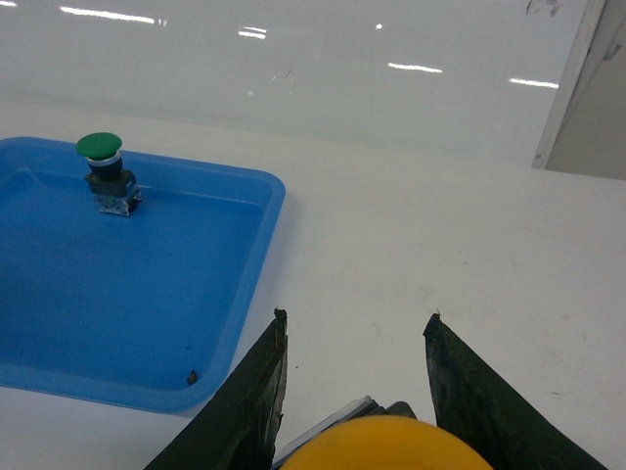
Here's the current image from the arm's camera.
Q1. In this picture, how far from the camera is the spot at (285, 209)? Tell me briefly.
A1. The camera sees the spot at (285, 209) at a depth of 16.9 inches.

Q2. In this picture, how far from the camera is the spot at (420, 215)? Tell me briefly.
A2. The camera sees the spot at (420, 215) at a depth of 17.5 inches.

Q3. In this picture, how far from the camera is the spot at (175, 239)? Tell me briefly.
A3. The camera sees the spot at (175, 239) at a depth of 15.0 inches.

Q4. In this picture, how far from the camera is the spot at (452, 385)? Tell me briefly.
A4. The camera sees the spot at (452, 385) at a depth of 3.3 inches.

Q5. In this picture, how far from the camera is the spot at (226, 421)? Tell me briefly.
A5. The camera sees the spot at (226, 421) at a depth of 2.6 inches.

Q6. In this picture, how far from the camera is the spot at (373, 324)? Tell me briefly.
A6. The camera sees the spot at (373, 324) at a depth of 13.1 inches.

